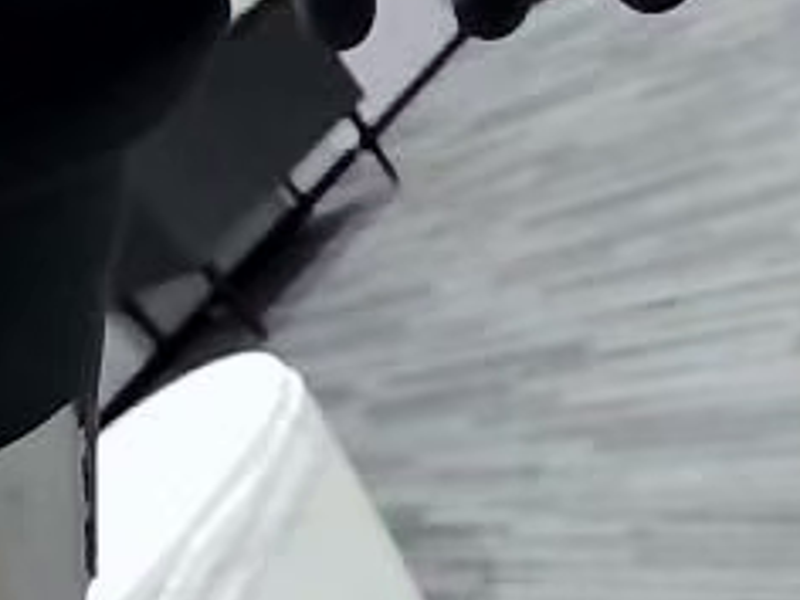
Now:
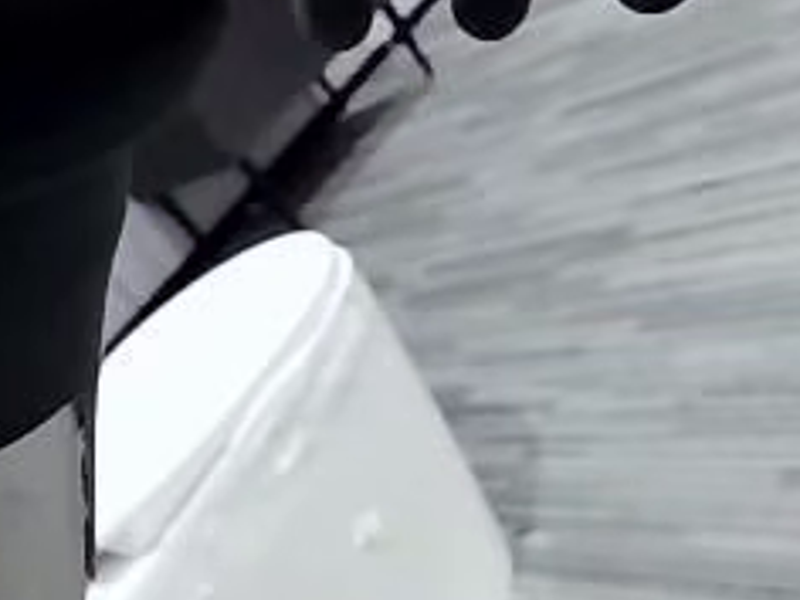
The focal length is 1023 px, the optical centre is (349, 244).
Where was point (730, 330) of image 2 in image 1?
[686, 454]
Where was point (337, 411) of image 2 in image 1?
[282, 542]
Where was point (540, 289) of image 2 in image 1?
[499, 405]
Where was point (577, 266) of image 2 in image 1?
[536, 382]
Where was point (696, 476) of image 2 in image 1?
out of view
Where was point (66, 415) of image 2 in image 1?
on the gripper
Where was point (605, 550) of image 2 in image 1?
out of view
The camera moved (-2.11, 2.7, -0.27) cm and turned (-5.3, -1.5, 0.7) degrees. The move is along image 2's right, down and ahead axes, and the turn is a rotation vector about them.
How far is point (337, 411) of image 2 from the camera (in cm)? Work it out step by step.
Match in image 1: (282, 542)
Lens distortion: small
Without the rotation = (282, 542) rotated by (5.3, 1.5, -0.7) degrees = (313, 442)
Parallax in y = 442 - 411 = 31 px
Pixels from centre = 442 - 244 = 198 px
Depth = (focal length · move down - pixels from centre · move ahead) / parallax = (1023 · 2.7 - 198 · (-0.27)) / 31 = (2762.1 - (-53.46)) / 31 = 2815.56 / 31 = 90.8 cm
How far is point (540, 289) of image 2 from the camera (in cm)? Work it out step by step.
Match in image 1: (499, 405)
Lens distortion: small
Without the rotation = (499, 405) rotated by (5.3, 1.5, -0.7) degrees = (526, 308)
Parallax in y = 308 - 289 = 19 px
Pixels from centre = 308 - 244 = 64 px
Depth = (focal length · move down - pixels from centre · move ahead) / parallax = (1023 · 2.7 - 64 · (-0.27)) / 19 = (2762.1 - (-17.28)) / 19 = 2779.38 / 19 = 146.3 cm
